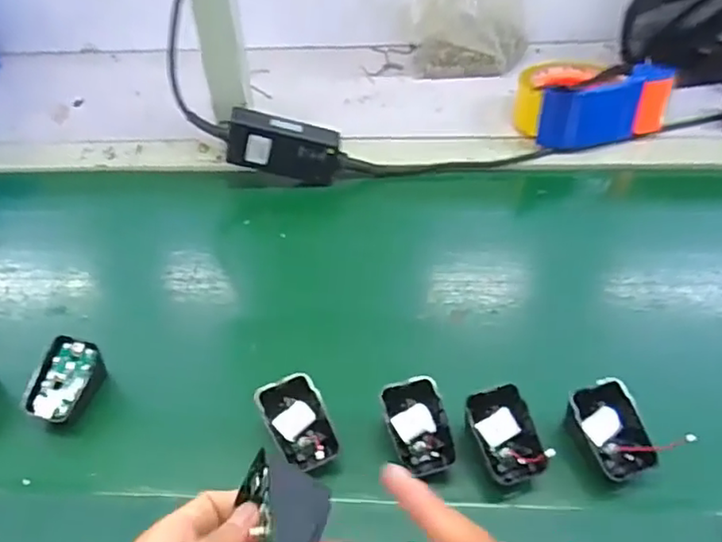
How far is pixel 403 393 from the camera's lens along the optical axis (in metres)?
0.452

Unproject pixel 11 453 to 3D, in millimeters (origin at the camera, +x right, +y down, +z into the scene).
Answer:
(-288, 151, 475)

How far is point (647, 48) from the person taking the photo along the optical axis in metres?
0.855

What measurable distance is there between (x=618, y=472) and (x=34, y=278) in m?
0.547

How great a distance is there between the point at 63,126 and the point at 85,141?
0.057m

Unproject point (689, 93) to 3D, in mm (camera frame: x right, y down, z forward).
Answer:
(390, -201, 816)

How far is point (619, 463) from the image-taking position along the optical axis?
43.9cm

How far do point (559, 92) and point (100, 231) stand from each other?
611 millimetres

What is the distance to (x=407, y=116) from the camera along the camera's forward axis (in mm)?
795

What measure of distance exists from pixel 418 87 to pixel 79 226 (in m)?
0.491

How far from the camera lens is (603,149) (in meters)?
0.733

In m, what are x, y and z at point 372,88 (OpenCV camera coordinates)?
(0.010, -0.222, 0.845)

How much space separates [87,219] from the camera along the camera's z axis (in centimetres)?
86.4

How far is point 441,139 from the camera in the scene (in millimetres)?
763

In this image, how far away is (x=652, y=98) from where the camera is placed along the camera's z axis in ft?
2.332

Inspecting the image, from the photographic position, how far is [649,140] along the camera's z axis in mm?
733
